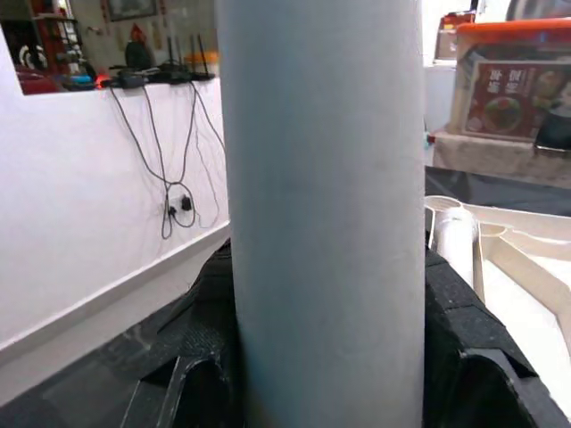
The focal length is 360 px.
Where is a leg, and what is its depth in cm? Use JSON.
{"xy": [321, 179], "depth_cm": 5.7}
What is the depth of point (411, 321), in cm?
6.2
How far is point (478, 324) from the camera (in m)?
0.062
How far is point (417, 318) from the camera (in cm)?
6.4
